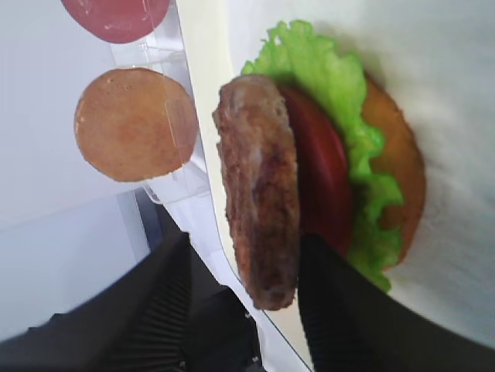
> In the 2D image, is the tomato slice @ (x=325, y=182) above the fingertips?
yes
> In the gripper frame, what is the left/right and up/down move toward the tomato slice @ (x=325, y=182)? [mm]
25 millimetres to the right, then 21 millimetres up
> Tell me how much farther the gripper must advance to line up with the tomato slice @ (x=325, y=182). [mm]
9 millimetres
